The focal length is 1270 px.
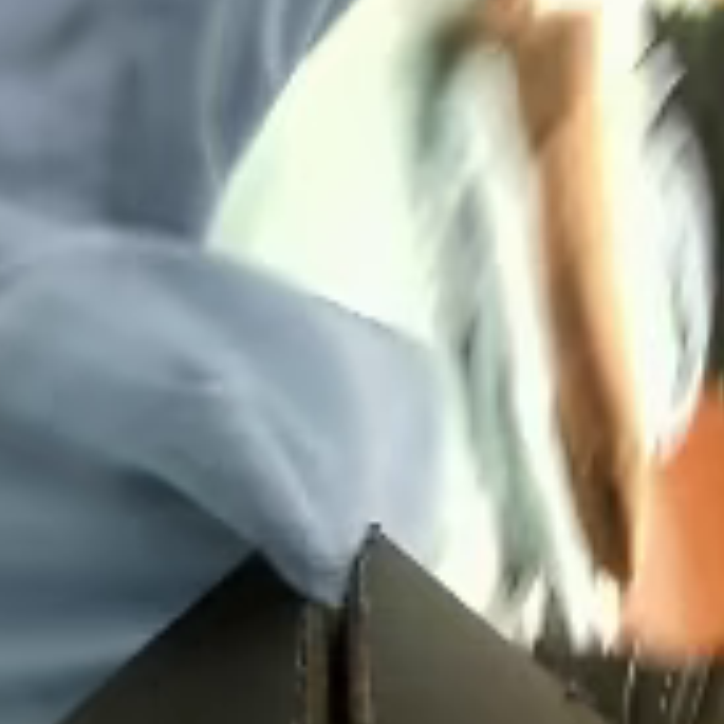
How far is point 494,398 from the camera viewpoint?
731mm

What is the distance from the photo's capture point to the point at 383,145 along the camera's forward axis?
644mm

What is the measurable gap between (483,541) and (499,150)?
233mm

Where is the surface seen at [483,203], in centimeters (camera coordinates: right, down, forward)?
(7.0, -9.2, 73.7)

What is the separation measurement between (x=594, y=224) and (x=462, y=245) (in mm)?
143

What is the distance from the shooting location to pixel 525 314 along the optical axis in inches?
30.20

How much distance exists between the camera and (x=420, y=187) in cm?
67.5

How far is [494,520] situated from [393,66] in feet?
0.845

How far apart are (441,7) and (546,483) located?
0.943 feet

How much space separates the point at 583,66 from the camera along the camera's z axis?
2.659 ft

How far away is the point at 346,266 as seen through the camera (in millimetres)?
599

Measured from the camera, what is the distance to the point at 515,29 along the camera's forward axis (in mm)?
795

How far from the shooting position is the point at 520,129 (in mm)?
799

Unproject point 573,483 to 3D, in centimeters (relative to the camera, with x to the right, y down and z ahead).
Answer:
(13.2, 7.6, 79.3)

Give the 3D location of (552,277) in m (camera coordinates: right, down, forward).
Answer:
(0.119, -0.053, 0.795)

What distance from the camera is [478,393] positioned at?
0.711 m
